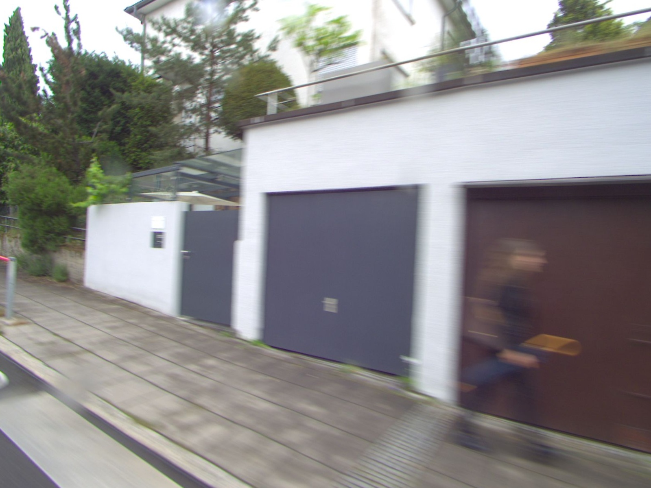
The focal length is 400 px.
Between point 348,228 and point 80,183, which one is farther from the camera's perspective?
point 80,183

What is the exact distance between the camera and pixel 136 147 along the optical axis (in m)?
11.8

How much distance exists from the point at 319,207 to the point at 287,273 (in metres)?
0.96

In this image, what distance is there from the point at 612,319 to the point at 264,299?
391 centimetres

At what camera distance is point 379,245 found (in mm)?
4599

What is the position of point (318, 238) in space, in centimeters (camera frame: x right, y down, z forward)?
(-9, -7, 509)

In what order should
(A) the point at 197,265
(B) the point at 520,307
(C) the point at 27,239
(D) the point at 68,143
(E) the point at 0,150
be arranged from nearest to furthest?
(B) the point at 520,307 < (A) the point at 197,265 < (C) the point at 27,239 < (D) the point at 68,143 < (E) the point at 0,150

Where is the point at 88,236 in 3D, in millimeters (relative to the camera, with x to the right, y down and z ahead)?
(-4877, -143, 8124)

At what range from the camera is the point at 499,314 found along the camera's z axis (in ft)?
9.94

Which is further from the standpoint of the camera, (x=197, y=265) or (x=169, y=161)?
(x=169, y=161)

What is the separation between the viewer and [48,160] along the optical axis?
1044 centimetres

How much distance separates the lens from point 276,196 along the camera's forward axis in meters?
5.53

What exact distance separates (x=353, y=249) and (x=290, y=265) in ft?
3.14

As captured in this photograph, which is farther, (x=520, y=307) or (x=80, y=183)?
(x=80, y=183)

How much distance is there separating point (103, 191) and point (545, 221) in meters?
7.31

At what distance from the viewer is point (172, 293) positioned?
6.51 metres

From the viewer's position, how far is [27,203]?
8280 millimetres

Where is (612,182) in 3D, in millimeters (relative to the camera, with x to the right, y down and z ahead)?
(2341, -479, 3372)

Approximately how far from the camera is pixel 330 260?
4.99 m

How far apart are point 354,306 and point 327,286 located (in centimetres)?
46

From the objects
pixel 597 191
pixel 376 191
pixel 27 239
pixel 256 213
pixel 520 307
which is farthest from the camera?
pixel 27 239

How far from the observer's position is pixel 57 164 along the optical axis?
9228 millimetres

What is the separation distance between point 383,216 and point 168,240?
3.86 m
